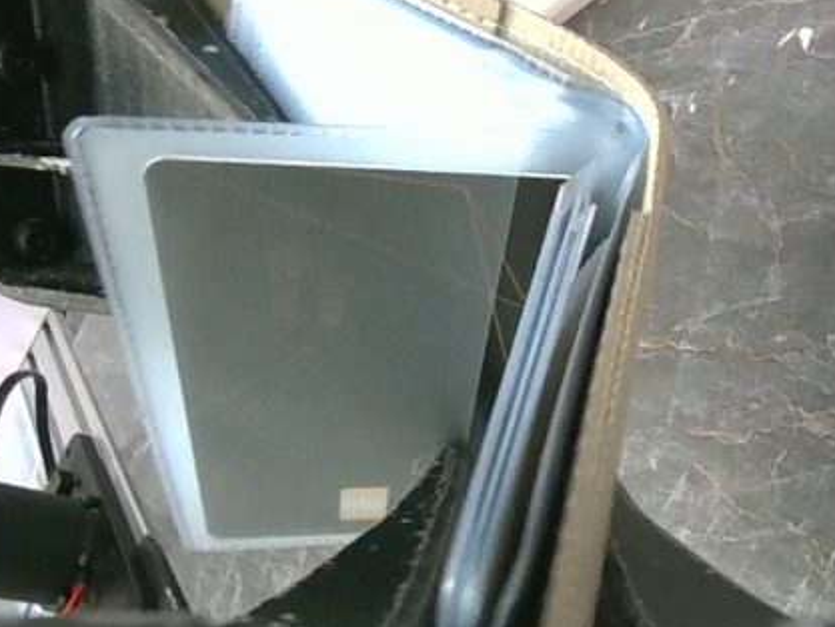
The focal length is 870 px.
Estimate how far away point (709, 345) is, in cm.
26.1
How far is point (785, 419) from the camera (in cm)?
23.6
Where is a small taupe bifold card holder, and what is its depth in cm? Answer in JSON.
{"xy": [373, 257], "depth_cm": 11.8}
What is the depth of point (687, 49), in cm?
30.8
